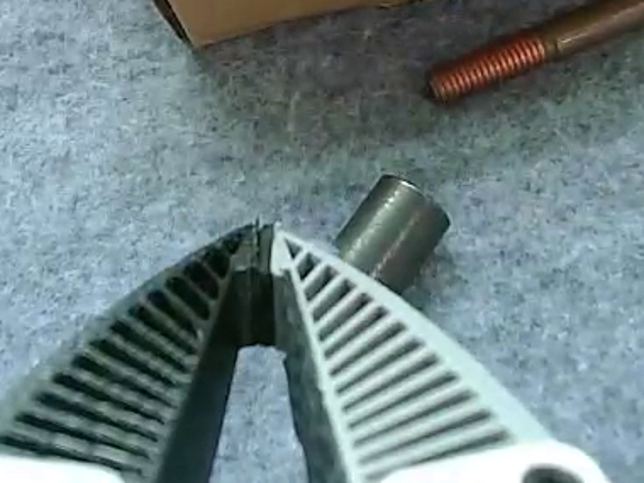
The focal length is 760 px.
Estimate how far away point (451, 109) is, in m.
0.178
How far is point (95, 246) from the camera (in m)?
0.177
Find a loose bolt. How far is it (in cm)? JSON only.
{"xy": [588, 26], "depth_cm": 17.3}
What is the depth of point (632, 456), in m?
0.143
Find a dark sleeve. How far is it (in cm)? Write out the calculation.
Position in the image: (395, 229)
Edges: (358, 208), (428, 255)
Size in the image = √((428 - 358)² + (255 - 208)²) = 84 px
True size ≈ 1.7 cm
Distance = focal length · true size / size in the image = 760 · 1.7 / 84 = 15.4 cm
